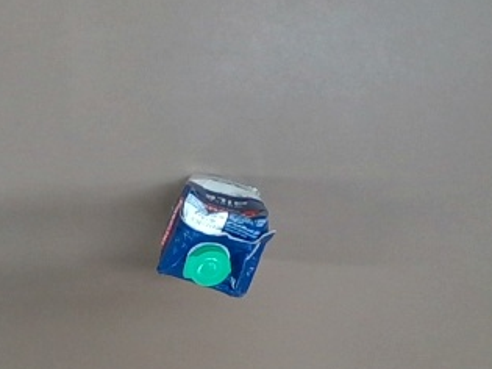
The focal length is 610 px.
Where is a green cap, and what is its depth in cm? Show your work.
Position in the image: (210, 266)
Edge pixels: (186, 258), (230, 269)
Span in pixels = √((230 − 186)² + (269 − 258)²) = 45 px
Actual span ≈ 3.4 cm
Distance = focal length × actual span / span in pixels = 610 × 3.4 / 45 = 46.1 cm
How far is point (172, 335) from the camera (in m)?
0.660
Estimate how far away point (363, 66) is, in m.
0.621
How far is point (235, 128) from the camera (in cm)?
63.3
